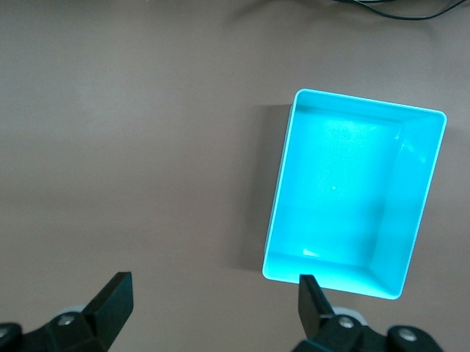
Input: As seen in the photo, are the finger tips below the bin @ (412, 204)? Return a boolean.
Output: true
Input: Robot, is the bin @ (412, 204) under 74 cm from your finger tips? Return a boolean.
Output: true
